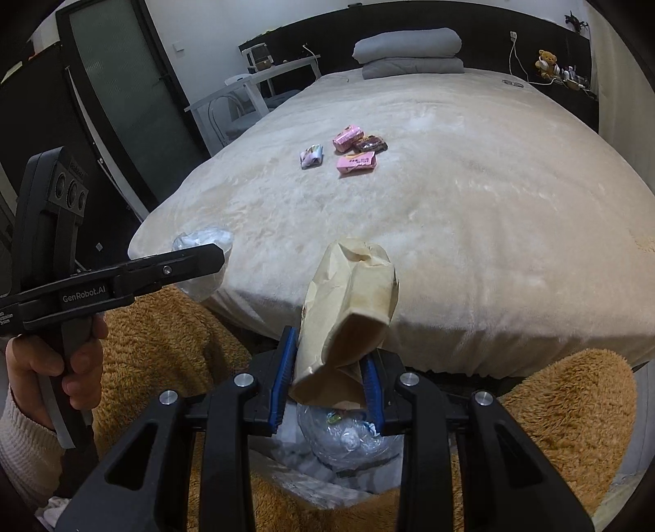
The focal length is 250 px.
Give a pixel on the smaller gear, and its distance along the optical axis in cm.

Can't see any smaller gear

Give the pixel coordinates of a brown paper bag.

351,302

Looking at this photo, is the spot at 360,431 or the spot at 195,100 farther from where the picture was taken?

The spot at 195,100

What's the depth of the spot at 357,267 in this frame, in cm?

11.2 centimeters

